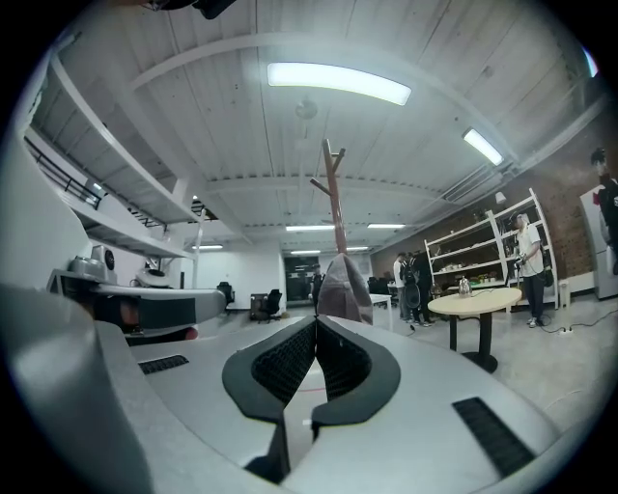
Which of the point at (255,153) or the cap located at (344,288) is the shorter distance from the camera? The cap located at (344,288).
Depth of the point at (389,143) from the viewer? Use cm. About 158.9 centimetres.
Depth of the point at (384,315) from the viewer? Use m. About 3.473 metres.
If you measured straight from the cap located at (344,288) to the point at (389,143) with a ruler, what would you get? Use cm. About 218.1 centimetres.
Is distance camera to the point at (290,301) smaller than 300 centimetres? No.
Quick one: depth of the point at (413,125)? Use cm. About 127.2 centimetres.
